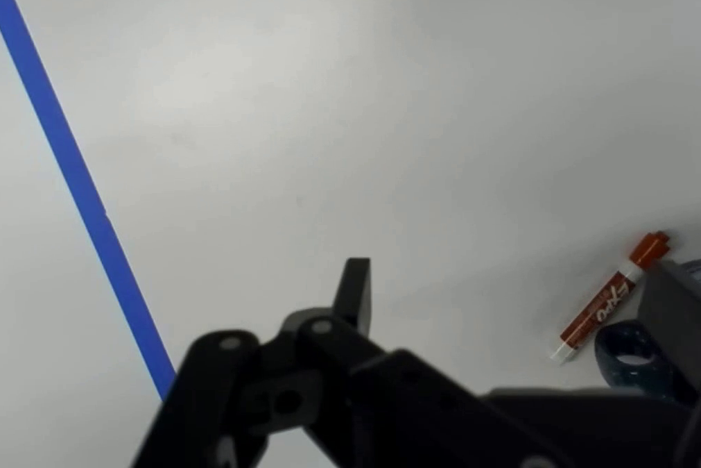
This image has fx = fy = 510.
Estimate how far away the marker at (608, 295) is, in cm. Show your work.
Real span ~ 12.1 cm
Edges: (553, 357), (665, 233)
Span in pixels = sqrt((665 - 553)**2 + (357 - 233)**2) = 167 px
Distance = focal length * real span / span in pixels = 510 * 12.1 / 167 = 37.0 cm
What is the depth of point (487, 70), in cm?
35.8
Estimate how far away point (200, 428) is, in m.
0.09
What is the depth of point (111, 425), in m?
0.47
